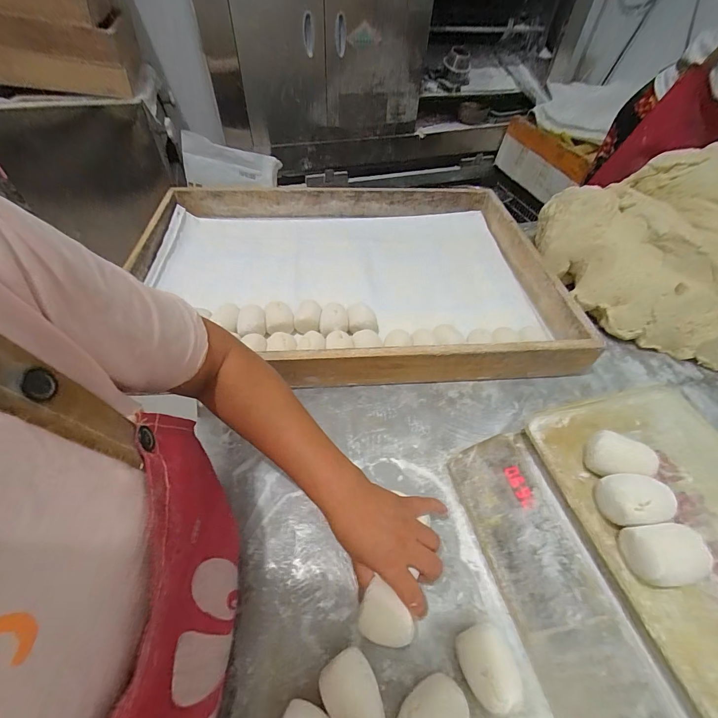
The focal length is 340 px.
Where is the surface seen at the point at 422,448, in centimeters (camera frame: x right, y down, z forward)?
(9.3, 13.0, 49.0)

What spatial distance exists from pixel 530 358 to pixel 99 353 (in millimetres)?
541

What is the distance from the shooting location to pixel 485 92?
5.019ft

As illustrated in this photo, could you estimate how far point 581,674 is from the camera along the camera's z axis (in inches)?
12.44

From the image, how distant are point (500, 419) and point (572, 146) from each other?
1456 mm

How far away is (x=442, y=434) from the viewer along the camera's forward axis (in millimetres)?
506

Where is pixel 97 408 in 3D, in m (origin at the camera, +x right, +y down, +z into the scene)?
(-0.170, 0.032, 0.218)

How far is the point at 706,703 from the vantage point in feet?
0.859

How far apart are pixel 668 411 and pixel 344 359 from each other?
43.1 centimetres

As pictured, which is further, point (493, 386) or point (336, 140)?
point (336, 140)

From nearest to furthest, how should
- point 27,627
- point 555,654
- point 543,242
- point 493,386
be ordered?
point 27,627
point 555,654
point 493,386
point 543,242

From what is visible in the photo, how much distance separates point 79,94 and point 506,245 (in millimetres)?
1326

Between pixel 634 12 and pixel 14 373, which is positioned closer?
pixel 14 373

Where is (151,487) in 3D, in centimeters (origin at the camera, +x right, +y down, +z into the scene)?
(-14.3, 8.9, 23.3)

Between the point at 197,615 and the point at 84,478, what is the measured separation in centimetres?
16.0

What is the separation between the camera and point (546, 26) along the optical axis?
143.3 cm

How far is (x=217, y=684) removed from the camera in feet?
0.838

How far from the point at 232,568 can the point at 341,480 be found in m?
0.128

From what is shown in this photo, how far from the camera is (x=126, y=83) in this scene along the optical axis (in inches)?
39.87

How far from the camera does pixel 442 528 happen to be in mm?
423

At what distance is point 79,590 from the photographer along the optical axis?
18.3cm

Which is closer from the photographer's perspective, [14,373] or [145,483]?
[14,373]

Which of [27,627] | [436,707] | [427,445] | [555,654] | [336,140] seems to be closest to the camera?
[27,627]
